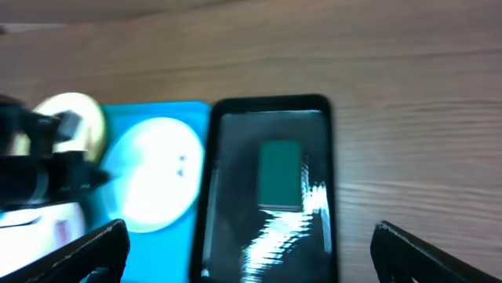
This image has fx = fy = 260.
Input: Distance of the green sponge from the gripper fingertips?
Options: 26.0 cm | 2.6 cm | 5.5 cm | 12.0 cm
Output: 26.0 cm
